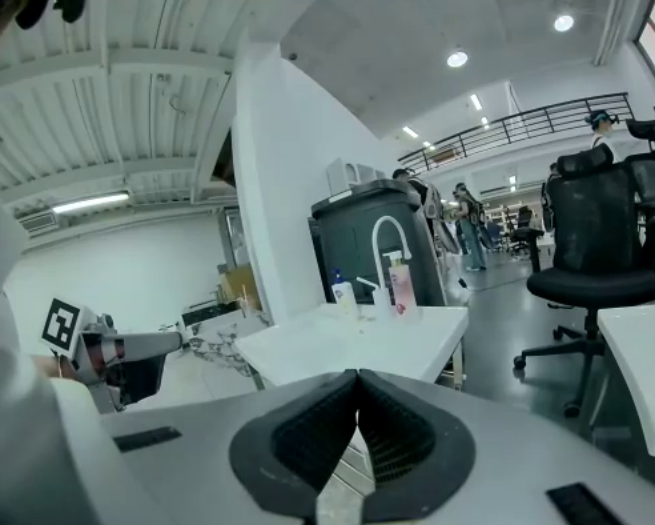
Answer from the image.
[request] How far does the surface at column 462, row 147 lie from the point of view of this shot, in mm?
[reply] 4371 millimetres.
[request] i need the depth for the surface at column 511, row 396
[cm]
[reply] 53.8 centimetres.
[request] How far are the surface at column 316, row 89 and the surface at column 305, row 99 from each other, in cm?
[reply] 43.2 centimetres.
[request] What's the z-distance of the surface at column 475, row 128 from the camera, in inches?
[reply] 157.9 inches.
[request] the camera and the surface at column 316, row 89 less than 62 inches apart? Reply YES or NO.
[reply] NO.
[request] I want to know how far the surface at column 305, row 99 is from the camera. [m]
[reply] 2.240 metres.
